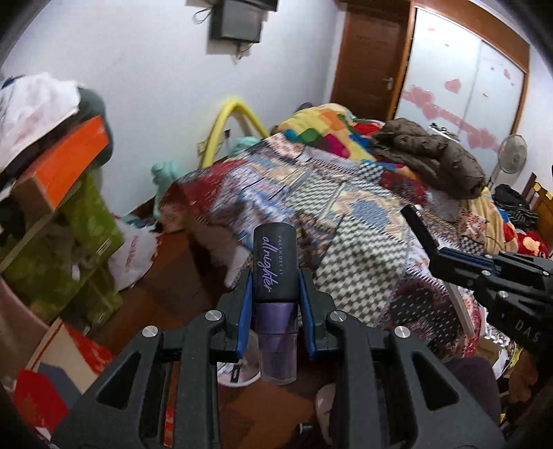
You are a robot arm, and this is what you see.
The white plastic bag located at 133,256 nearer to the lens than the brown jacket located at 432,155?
No
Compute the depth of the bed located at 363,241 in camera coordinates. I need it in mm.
465 millimeters
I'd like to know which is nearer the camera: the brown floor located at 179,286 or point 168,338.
Point 168,338
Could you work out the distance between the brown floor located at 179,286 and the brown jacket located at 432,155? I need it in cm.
115.9 centimeters
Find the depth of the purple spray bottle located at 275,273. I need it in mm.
105 millimeters
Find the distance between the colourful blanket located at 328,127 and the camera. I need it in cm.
89.1 centimeters
